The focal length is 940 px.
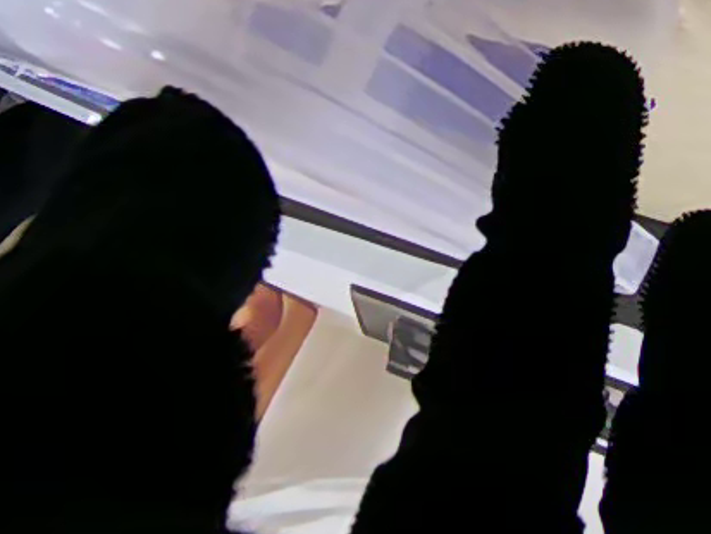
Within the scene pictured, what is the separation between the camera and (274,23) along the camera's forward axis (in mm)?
123

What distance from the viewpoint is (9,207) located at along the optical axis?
33.4 cm

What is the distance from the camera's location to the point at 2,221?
1.100ft

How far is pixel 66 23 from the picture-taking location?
0.119 m

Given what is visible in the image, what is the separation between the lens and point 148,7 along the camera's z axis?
115 millimetres

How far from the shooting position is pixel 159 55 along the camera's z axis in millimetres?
119

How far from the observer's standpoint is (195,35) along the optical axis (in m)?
0.118
